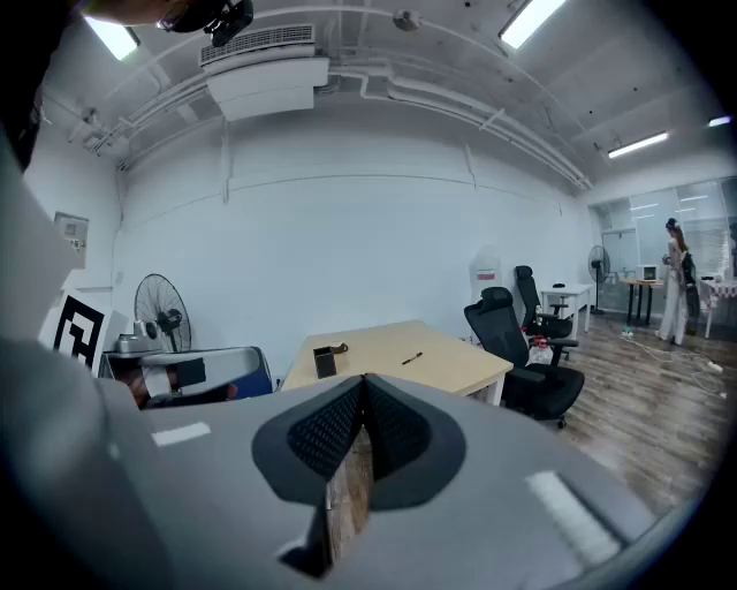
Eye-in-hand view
- Is the holder at <326, 362> at less than 0.31 m from the camera?
Options: Yes | No
- No
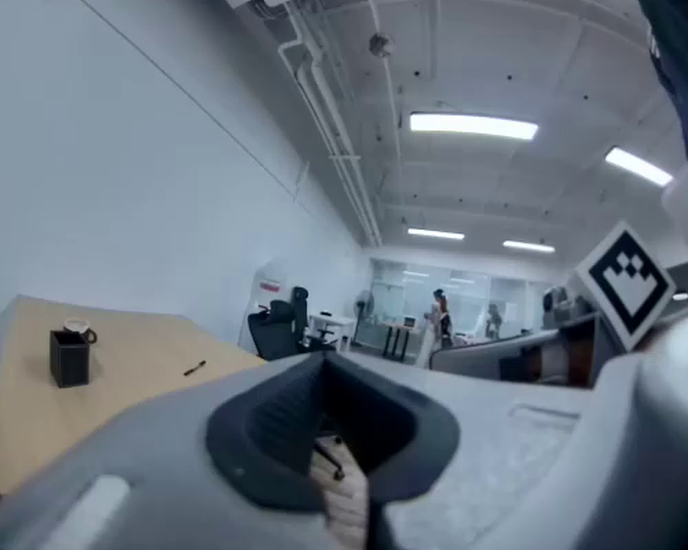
- Is the point at <153, 235> at less than 1.8 m from the camera?
Options: Yes | No
- Yes
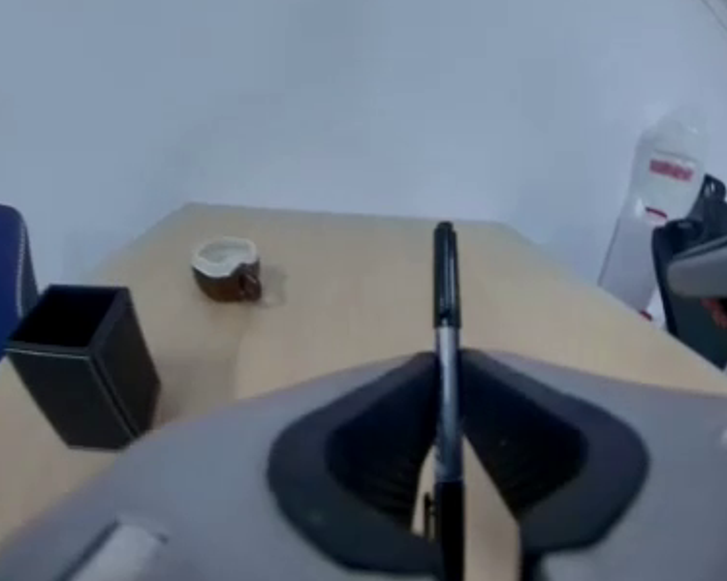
- Is the black marker at <444, 355> at less than 0.2 m from the camera?
Options: No | Yes
- Yes
